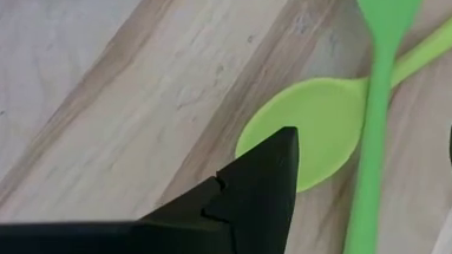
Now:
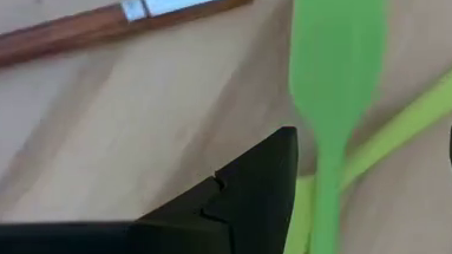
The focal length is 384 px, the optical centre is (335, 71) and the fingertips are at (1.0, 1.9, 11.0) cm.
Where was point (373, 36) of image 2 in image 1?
out of view
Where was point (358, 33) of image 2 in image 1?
out of view
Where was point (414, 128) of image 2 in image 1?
[440, 49]
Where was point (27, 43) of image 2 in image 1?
out of view
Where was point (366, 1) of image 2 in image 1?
out of view
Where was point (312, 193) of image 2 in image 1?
[366, 92]
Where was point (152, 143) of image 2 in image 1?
[229, 43]
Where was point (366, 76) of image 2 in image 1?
out of view
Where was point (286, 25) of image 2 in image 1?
out of view
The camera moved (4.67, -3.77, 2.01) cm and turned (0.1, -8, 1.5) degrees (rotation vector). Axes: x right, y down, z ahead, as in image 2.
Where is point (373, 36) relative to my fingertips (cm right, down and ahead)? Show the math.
In image 1: out of view, so can't triangulate
Estimated depth ≈ 14.4 cm
Right of the camera = (x - centre x) · depth / focal length = (373 - 335) · 14.4 / 384 = 1.4 cm
Down from the camera = (y - centre y) · depth / focal length = (36 - 71) · 14.4 / 384 = -1.3 cm
Offset = (right, down, depth) - fingertips = (1.4, -1.3, 14.4) - (1.0, 1.9, 11.0) = (0.4, -3.2, 3.4) cm
Between the fingers? no
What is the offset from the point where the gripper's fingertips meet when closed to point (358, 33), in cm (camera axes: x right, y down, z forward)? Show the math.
In image 1: out of view, so can't triangulate
Estimated depth ≈ 14.1 cm
Right of the camera = (x - centre x) · depth / focal length = (358 - 335) · 14.1 / 384 = 0.8 cm
Down from the camera = (y - centre y) · depth / focal length = (33 - 71) · 14.1 / 384 = -1.4 cm
Offset = (right, down, depth) - fingertips = (0.8, -1.4, 14.1) - (1.0, 1.9, 11.0) = (-0.2, -3.3, 3.1) cm
Between the fingers? no
